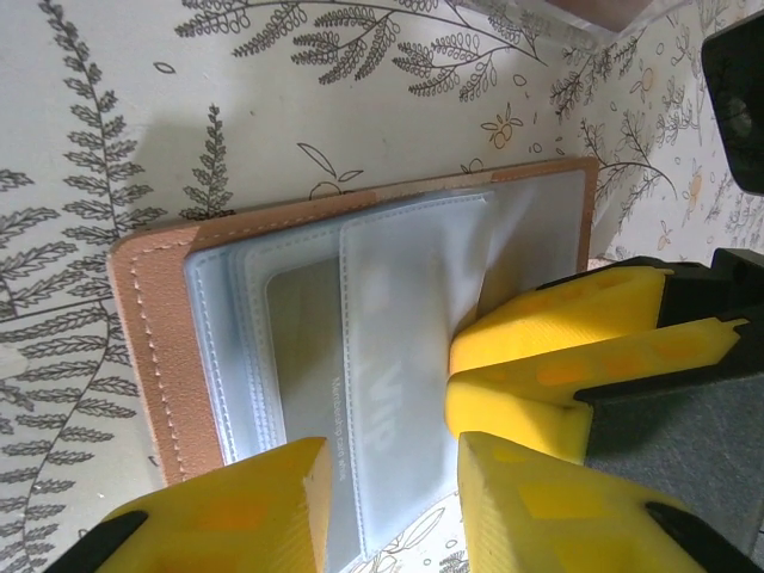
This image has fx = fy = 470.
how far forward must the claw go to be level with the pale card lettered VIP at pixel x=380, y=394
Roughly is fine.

around 3 centimetres

